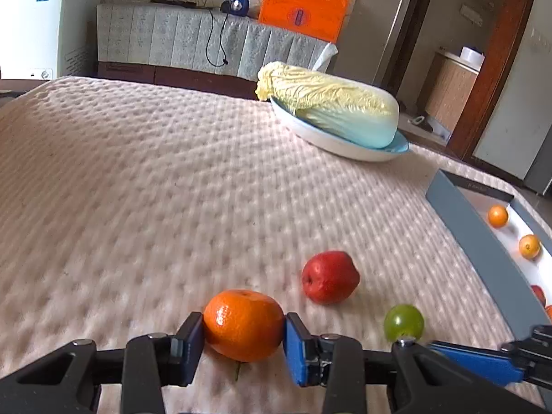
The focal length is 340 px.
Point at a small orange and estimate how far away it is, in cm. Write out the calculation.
Location: (244, 322)
Edge pixels: (244, 290), (244, 361)
Span in pixels = 361 − 290 = 71 px
True span ≈ 3.1 cm
Depth = focal length × true span / span in pixels = 340 × 3.1 / 71 = 14.8 cm
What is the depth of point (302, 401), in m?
0.16
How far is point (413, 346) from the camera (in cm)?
9.3
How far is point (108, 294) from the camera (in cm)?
18.0
